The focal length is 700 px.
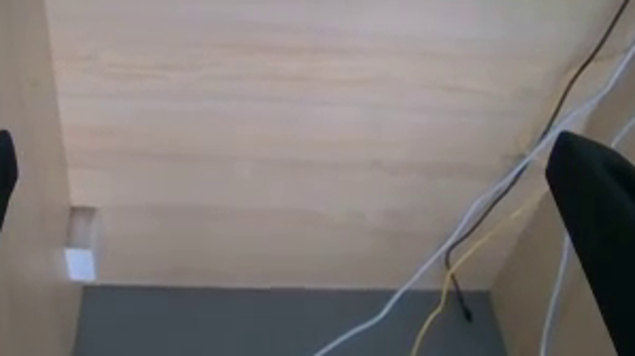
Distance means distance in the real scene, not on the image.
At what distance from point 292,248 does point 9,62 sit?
62.0 centimetres

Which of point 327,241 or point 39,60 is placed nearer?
point 39,60

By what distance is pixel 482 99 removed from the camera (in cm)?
97.1

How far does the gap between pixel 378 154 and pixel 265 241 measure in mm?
242

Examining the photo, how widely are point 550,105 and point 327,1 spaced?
363 millimetres

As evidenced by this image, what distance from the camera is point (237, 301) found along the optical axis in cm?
117.7

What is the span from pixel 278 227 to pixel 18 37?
1.794 ft

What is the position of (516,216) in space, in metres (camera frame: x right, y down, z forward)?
(0.312, 0.065, 1.149)

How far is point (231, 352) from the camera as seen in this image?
1.12m

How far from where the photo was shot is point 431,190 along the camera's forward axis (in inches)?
42.84

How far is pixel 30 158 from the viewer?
728 mm

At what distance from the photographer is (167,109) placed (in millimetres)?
900

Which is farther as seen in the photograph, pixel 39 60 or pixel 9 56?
pixel 39 60

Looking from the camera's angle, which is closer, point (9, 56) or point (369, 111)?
point (9, 56)

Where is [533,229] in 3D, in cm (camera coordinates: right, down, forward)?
(33.9, 8.5, 115.1)

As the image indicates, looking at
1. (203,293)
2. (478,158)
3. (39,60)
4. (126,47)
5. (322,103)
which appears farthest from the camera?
(203,293)

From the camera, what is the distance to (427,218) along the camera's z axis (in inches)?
44.57

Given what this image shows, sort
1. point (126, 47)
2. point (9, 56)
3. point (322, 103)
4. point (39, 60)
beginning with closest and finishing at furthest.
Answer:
point (9, 56) → point (39, 60) → point (126, 47) → point (322, 103)

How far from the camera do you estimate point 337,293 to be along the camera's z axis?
1222mm

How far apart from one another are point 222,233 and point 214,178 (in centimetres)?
12.8

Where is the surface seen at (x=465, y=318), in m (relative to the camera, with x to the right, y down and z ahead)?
(0.253, 0.248, 1.241)

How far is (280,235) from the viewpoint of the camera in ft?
3.66

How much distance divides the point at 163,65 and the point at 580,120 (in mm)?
583
